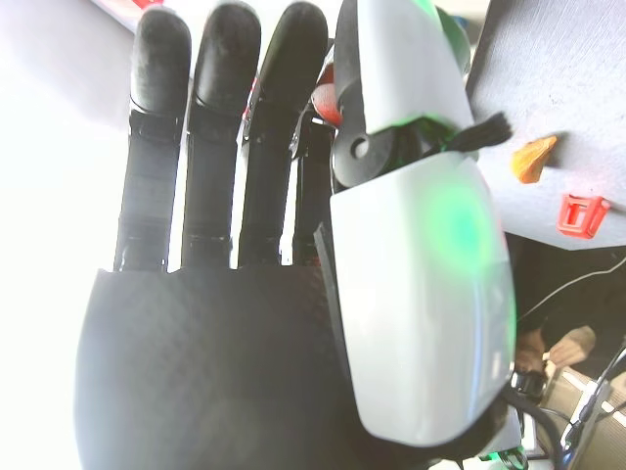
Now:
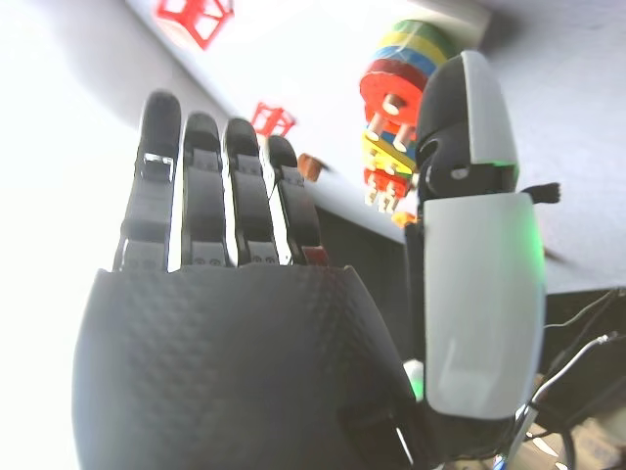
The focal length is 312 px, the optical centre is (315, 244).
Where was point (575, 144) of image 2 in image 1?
out of view
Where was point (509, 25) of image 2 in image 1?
out of view
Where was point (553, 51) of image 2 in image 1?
out of view
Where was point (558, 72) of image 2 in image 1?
out of view
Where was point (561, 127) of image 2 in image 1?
out of view
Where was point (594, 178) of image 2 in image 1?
out of view
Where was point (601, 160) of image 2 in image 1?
out of view
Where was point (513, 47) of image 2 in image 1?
out of view
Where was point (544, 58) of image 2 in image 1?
out of view
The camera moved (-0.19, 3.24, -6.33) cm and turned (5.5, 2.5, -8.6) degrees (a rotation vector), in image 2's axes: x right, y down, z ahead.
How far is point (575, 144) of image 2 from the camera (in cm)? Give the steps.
Match in image 1: out of view, so can't triangulate
Depth: about 20.6 cm
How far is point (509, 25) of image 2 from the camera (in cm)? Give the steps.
Match in image 1: out of view, so can't triangulate
Depth: about 15.0 cm
